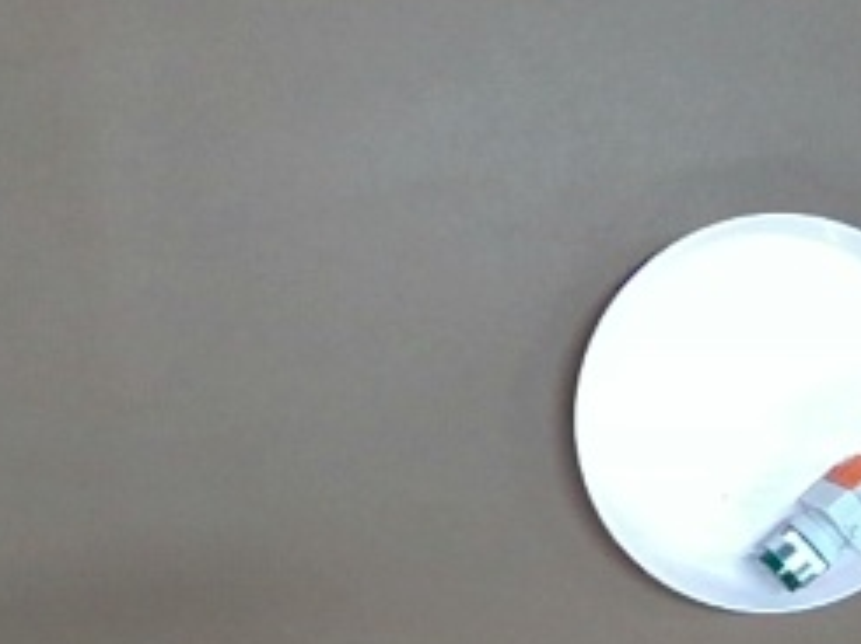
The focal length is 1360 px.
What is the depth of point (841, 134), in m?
0.625
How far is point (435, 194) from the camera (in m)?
0.628
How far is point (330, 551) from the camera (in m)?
0.646
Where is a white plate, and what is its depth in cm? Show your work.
Position in the image: (775, 344)
Opposite edges: (773, 215), (773, 610)
Span in pixels = 610 - 215 = 395 px
Physical span: about 18.4 cm
Depth = focal length * physical span / span in pixels = 1360 * 18.4 / 395 = 63.4 cm
